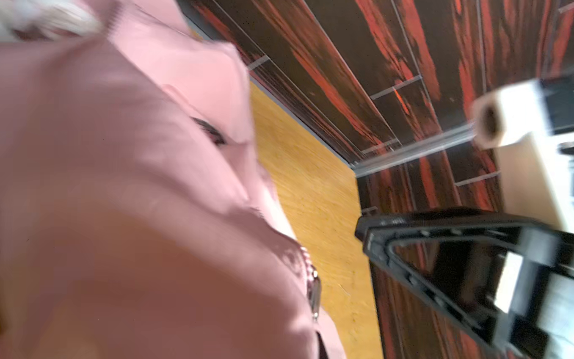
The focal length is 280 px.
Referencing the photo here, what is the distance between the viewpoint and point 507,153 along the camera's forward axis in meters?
0.172

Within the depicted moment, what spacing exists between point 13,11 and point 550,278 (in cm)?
37.1

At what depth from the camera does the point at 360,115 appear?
2.292 feet

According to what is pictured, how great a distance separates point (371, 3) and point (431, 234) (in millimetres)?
417

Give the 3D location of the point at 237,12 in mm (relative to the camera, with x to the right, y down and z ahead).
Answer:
(-77, -245, 458)

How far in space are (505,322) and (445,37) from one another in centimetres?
51.5

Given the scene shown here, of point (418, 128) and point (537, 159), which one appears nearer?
point (537, 159)

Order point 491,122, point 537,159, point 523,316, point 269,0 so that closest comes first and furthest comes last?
point 523,316
point 537,159
point 491,122
point 269,0

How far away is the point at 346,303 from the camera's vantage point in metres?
0.604

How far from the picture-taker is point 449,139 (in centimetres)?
78.7

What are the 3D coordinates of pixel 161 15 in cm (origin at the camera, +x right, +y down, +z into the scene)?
(-15.2, -18.6, 35.8)

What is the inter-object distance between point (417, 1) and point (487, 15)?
0.133m

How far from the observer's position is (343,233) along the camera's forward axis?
69.3 centimetres

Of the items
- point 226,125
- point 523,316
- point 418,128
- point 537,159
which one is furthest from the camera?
point 418,128

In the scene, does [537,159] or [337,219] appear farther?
[337,219]

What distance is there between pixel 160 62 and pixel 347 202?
590mm

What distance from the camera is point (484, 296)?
13.9cm

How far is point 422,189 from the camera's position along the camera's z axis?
798 mm

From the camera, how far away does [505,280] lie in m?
0.132

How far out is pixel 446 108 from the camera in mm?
694

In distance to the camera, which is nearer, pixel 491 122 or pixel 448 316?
pixel 448 316

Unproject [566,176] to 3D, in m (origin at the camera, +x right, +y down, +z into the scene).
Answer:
(0.156, -0.002, 0.153)

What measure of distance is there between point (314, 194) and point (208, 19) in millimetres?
363
